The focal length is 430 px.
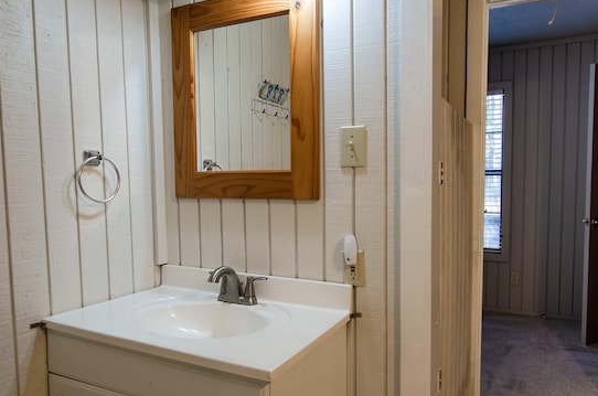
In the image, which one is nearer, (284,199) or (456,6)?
(284,199)

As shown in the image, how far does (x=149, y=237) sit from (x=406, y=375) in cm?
108

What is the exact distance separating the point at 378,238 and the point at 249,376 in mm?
598

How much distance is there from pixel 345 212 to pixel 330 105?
352 millimetres

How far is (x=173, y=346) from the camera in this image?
1.11 metres

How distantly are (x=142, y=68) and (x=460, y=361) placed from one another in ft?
5.77

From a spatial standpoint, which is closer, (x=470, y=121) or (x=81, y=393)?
(x=81, y=393)

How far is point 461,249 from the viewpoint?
184cm

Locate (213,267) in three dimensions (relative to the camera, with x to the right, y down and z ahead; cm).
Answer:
(-33, 27, 167)

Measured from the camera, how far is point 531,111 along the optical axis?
3706 millimetres

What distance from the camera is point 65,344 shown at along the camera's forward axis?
1338 millimetres

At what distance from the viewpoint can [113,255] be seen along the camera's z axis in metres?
1.59

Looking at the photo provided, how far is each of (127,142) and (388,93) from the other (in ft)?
3.18

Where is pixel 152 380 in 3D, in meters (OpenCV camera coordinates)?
(-0.39, 0.48, 1.16)

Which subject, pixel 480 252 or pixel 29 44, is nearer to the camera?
pixel 29 44

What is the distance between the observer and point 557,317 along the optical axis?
12.0 ft

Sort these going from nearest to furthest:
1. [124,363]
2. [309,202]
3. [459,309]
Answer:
[124,363] → [309,202] → [459,309]

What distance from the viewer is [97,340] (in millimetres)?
1248

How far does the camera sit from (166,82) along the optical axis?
1714mm

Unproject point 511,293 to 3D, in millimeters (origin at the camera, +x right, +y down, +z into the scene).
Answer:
(1924, 870, 3823)

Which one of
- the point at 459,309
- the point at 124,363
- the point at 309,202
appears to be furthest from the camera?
the point at 459,309

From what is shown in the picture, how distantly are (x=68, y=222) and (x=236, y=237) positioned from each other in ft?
1.80

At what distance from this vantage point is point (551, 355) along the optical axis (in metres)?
2.85
